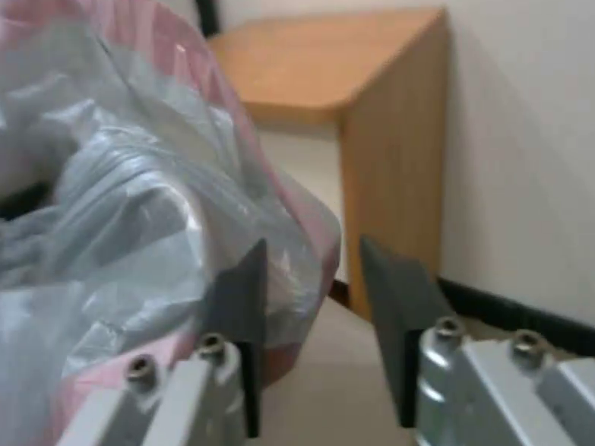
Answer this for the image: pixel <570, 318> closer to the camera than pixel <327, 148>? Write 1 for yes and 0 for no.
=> 0
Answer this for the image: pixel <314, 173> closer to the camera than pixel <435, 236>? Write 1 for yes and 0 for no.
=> 1
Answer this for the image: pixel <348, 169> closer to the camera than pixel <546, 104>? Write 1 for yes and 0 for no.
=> 1
